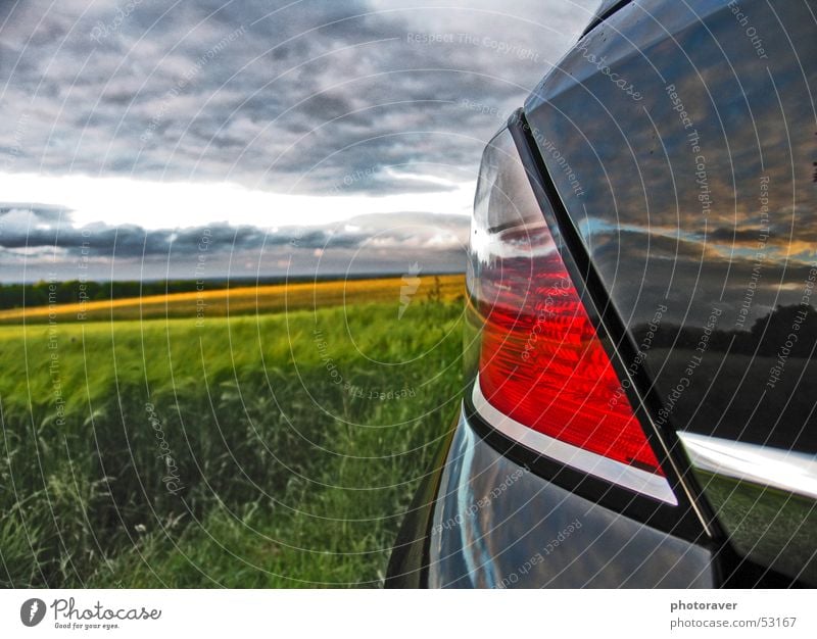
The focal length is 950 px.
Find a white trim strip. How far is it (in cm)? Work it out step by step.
Pixel: (574, 453)
Edge pixels: (474, 406), (676, 500)
Size in the image = sqrt((676 - 474)^2 + (500 - 406)^2) = 223 px
Physical size ≈ 21.7 cm
Distance from the camera = focal length * physical size / size in the image = 950 * 21.7 / 223 = 92.4 cm
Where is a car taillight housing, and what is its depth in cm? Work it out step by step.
Pixel: (544, 341)
Edge pixels: (486, 148), (612, 482)
Size in the image = sqrt((612 - 486)^2 + (482 - 148)^2) = 357 px
Physical size ≈ 35.5 cm
Distance from the camera = focal length * physical size / size in the image = 950 * 35.5 / 357 = 94.5 cm
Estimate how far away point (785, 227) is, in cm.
86.7
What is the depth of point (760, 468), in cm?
85.6
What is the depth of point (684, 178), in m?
0.882
